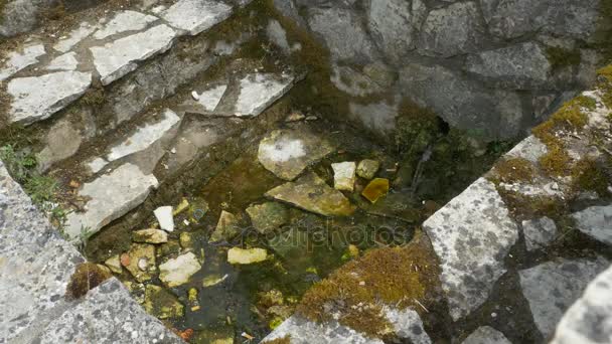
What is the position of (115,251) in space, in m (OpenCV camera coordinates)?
(-1.02, 0.43, 3.05)

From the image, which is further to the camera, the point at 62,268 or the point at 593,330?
the point at 62,268

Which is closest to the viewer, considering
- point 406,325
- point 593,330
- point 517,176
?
point 593,330

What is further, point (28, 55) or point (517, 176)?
point (28, 55)

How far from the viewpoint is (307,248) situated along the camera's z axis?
10.2 ft

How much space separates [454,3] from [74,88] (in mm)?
2003

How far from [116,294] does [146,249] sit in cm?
126

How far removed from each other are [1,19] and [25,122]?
787mm

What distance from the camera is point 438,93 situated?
3154mm

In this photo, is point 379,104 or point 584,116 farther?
point 379,104

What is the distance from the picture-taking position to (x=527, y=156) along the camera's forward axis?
6.45 ft

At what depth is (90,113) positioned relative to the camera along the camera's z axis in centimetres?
313

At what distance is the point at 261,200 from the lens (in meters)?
3.34

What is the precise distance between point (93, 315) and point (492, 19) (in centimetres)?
216

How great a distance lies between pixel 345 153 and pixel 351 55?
603 mm

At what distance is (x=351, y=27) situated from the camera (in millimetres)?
3277

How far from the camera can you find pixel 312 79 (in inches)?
145

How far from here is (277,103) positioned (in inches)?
144

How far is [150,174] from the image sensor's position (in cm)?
317

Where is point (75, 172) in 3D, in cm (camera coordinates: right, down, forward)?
(-124, 0, 308)

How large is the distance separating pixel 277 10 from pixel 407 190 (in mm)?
1385

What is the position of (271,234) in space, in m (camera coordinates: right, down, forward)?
(-0.19, 0.35, 3.16)

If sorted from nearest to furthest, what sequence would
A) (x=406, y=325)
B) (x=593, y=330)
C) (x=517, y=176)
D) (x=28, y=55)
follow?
1. (x=593, y=330)
2. (x=406, y=325)
3. (x=517, y=176)
4. (x=28, y=55)
